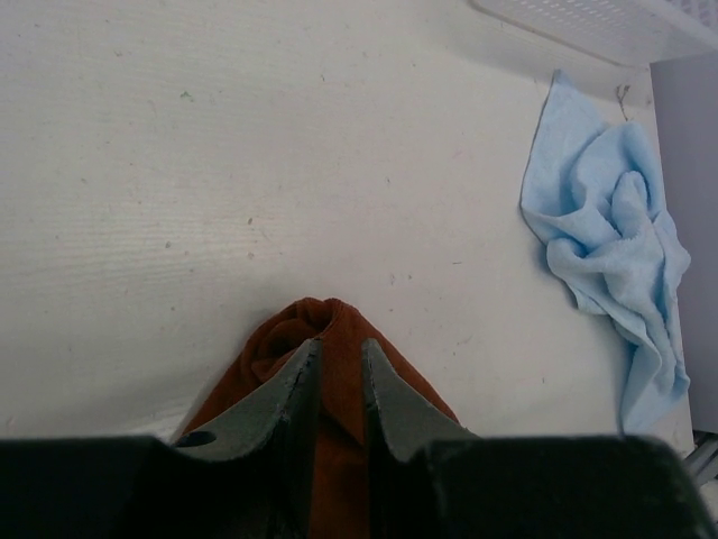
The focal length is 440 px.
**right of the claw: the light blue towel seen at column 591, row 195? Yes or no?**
Yes

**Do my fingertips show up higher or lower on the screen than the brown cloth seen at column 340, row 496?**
Higher

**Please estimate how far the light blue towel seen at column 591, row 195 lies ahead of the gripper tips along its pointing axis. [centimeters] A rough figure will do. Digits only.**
21

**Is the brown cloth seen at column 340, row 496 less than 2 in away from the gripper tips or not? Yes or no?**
No

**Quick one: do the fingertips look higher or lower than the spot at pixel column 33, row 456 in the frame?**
Higher

